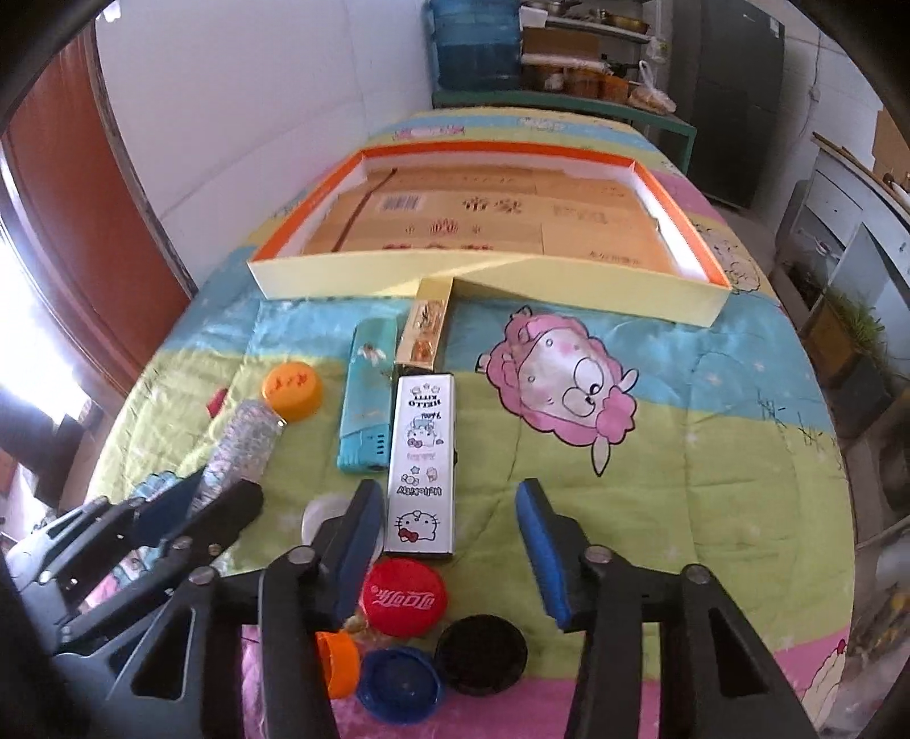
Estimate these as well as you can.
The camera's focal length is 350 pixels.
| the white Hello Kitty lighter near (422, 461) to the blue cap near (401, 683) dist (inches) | 3.4 |
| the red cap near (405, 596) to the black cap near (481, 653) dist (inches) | 1.3 |
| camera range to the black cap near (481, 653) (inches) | 3.6 |
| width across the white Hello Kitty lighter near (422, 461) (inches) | 1.0 |
